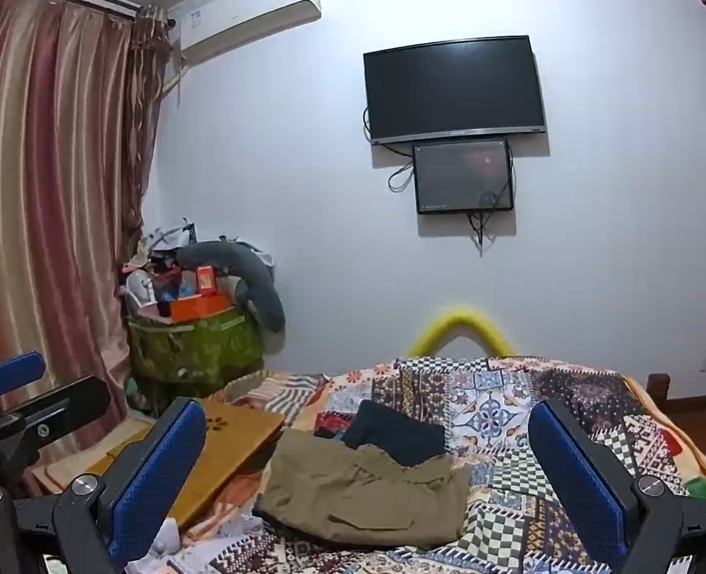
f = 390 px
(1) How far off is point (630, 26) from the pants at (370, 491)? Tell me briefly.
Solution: About 1.98 m, straight-line.
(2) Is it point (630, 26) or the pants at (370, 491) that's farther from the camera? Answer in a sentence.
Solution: Point (630, 26), it's more distant.
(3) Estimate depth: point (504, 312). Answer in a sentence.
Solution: Its depth is about 1.55 m.
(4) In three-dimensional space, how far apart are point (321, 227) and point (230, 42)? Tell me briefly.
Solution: Estimated: 1.20 m.
